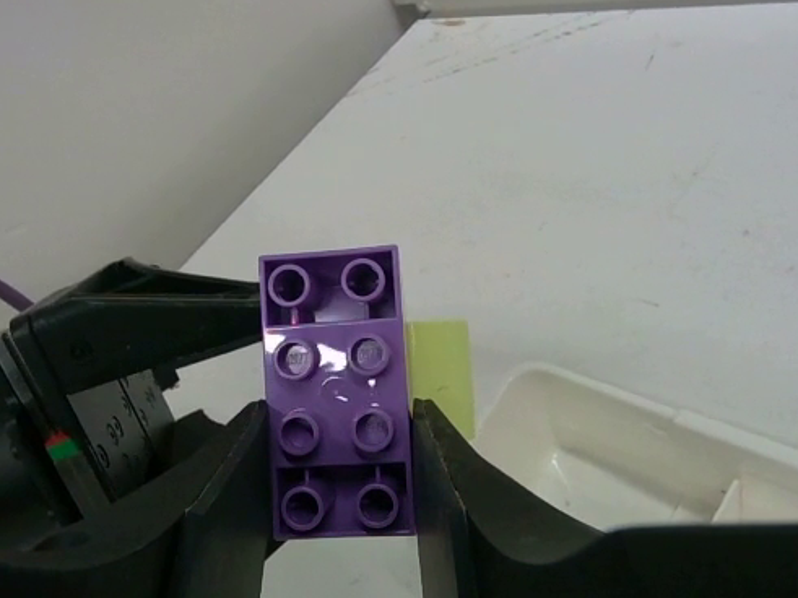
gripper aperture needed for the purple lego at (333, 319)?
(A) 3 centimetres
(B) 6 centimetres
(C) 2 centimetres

A

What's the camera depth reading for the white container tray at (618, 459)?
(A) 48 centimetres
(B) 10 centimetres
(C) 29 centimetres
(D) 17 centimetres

C

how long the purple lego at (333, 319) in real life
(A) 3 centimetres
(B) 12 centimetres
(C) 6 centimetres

C

